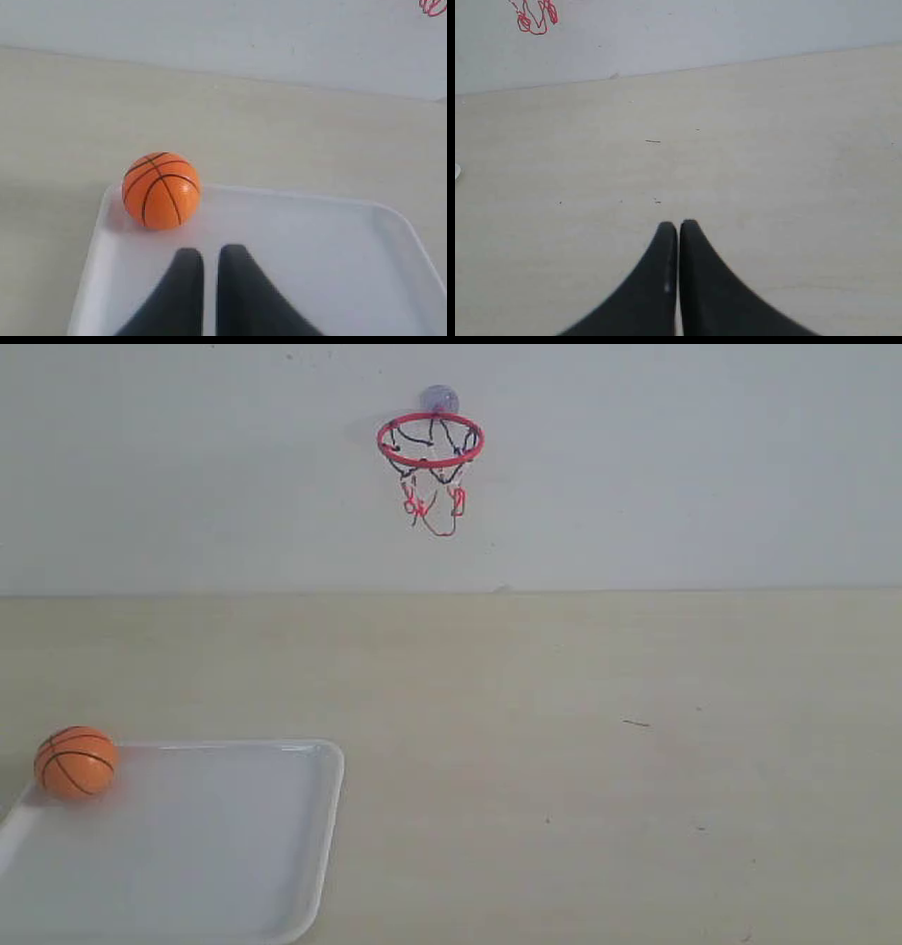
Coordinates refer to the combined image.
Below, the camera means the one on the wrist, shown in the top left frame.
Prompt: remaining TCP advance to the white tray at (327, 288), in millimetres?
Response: 222 millimetres.

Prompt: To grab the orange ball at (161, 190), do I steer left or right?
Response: Left.

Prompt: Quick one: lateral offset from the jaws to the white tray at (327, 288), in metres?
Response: Right 0.084 metres.

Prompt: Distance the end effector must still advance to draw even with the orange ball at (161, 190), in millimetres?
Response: 239 millimetres.

